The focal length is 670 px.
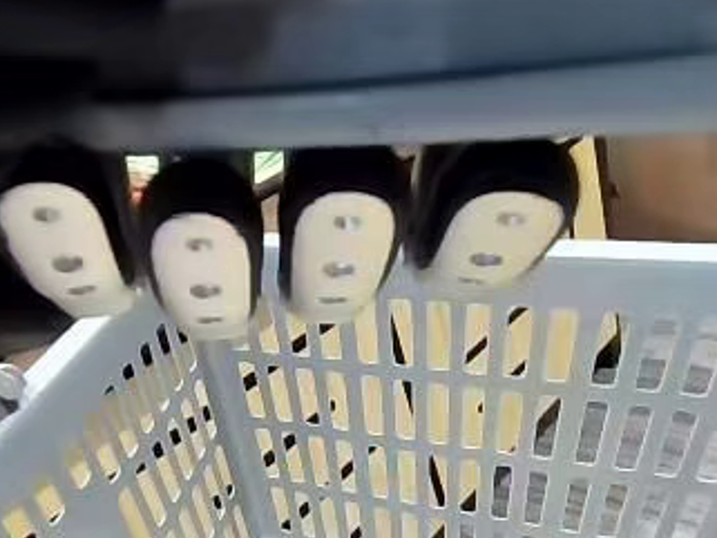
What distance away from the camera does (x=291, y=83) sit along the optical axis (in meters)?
0.068

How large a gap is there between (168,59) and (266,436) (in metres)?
0.312

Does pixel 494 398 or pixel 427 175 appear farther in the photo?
pixel 494 398

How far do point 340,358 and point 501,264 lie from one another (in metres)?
0.207

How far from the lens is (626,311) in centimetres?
26.7

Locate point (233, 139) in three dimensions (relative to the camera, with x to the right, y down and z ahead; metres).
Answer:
(-0.013, -0.014, 0.072)

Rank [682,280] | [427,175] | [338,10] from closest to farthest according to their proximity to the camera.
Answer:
[338,10] < [427,175] < [682,280]

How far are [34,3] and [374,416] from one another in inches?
11.02

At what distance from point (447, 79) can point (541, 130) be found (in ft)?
0.033

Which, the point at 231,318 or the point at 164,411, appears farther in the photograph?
the point at 164,411

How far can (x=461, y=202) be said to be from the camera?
8.2 cm

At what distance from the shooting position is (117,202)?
80 millimetres

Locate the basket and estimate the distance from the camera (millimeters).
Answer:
(514, 416), 306 millimeters

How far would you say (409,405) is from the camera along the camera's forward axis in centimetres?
30.9

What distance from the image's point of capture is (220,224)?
0.255 ft

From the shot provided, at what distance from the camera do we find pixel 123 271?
0.283 ft

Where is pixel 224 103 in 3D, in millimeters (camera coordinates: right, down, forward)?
(-14, -17, 69)

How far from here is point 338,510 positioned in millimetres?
346
